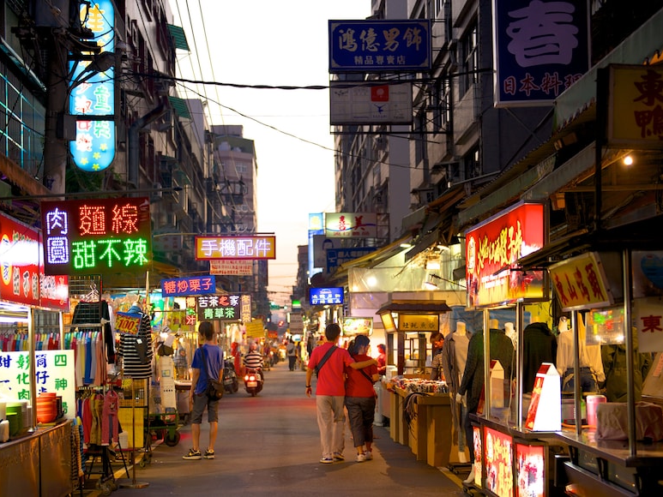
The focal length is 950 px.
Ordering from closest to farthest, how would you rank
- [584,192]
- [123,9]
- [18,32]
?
[584,192] < [18,32] < [123,9]

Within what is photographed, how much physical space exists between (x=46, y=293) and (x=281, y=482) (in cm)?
394

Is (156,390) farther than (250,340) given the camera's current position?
No

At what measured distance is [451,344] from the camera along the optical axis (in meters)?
13.0

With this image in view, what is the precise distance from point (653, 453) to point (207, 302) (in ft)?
97.1

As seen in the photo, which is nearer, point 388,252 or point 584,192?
point 584,192

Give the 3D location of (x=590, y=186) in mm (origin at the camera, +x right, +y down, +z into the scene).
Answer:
(2868, -689, 10579)

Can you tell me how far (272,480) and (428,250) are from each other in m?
8.52

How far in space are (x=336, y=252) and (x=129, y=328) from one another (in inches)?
916

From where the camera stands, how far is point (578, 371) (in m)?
8.78

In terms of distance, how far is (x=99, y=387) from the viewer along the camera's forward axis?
13324mm

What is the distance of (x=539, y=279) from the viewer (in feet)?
30.0

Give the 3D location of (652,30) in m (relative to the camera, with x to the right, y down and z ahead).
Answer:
(2.34, -1.60, 6.99)

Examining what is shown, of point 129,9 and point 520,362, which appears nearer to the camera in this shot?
point 520,362

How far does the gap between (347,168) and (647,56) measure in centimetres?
6806

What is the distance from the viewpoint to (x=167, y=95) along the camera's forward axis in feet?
141

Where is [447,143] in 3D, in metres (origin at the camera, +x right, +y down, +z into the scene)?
(3.45, -3.13, 28.38)

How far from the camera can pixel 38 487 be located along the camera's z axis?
9.79 metres

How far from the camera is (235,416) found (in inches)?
973

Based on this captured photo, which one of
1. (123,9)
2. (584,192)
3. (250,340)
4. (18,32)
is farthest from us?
(250,340)

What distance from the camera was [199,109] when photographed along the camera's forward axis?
72.3 metres

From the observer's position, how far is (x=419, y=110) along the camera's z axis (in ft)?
89.2

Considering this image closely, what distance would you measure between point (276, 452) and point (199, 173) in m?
54.2
